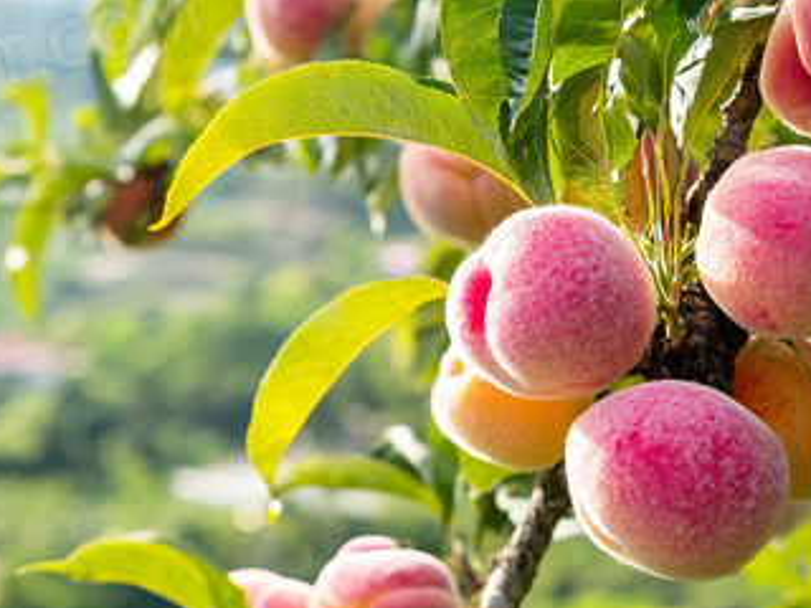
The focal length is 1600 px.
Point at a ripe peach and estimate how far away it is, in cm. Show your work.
Location: (675, 480)
Edges: (566, 442), (781, 515)
Apparent span = √((781 − 566)² + (515 − 442)²) = 227 px
Actual span ≈ 6.7 cm
Depth = focal length × actual span ÷ apparent span = 1600 × 6.7 ÷ 227 = 47.2 cm
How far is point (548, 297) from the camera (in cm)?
46.2
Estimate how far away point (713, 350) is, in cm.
50.4
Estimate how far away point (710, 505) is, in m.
0.464
